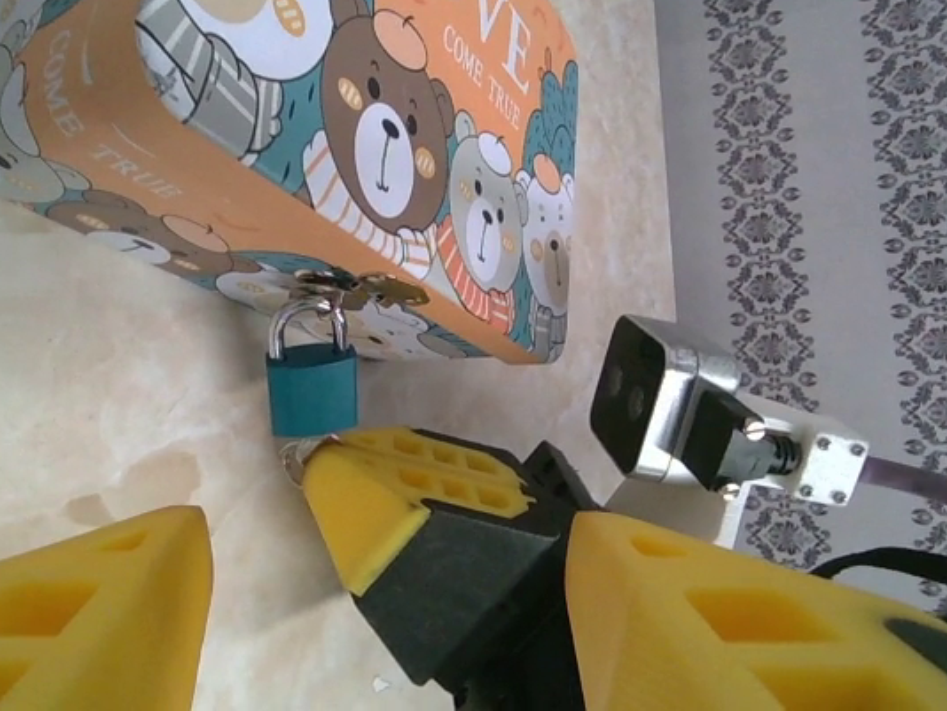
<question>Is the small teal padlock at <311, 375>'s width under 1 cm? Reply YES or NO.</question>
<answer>NO</answer>
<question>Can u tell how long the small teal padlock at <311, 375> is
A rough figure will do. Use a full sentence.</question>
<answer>At full length, the small teal padlock at <311, 375> measures close to 4 cm.</answer>
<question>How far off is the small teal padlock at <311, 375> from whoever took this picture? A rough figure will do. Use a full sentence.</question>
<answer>The picture puts the small teal padlock at <311, 375> at a depth of 18 cm.</answer>
